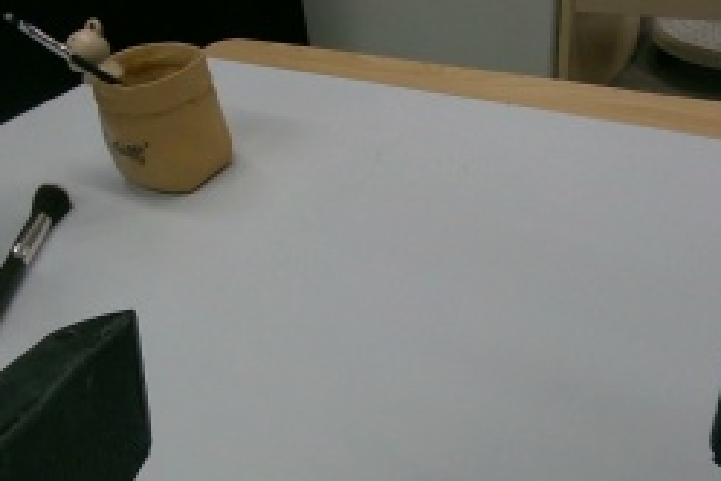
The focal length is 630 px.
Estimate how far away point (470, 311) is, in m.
0.301
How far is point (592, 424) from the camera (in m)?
0.245
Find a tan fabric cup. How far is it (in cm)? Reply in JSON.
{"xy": [163, 117], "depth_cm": 38.5}
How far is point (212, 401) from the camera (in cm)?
27.8
